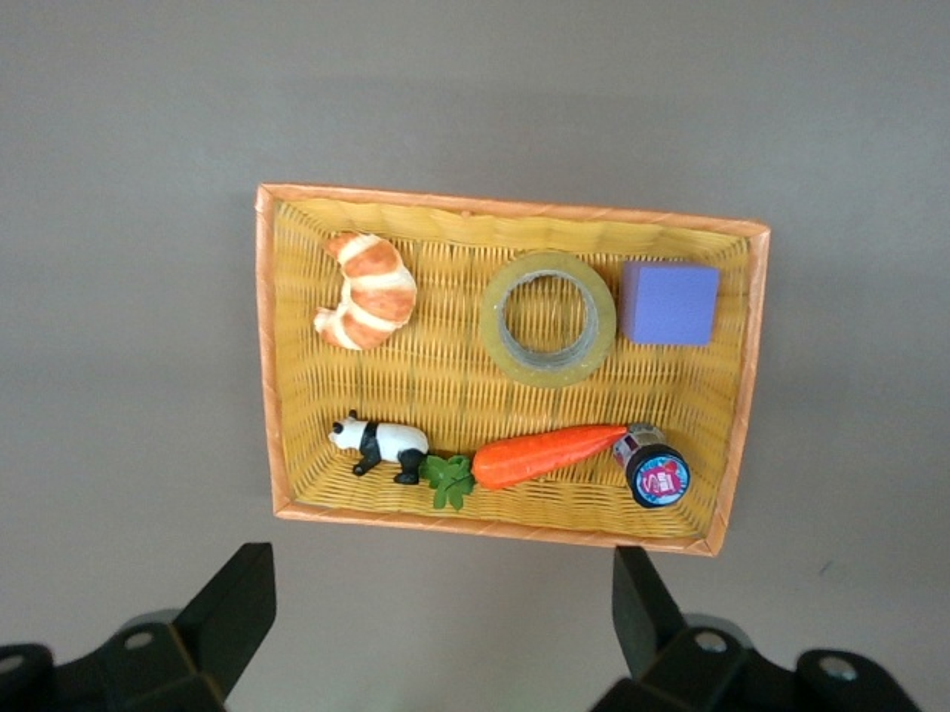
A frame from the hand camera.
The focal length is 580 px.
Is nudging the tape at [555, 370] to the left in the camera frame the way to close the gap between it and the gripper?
yes

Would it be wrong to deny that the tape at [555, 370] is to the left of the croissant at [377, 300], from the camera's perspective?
no

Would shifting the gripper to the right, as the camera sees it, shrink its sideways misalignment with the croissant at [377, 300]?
no

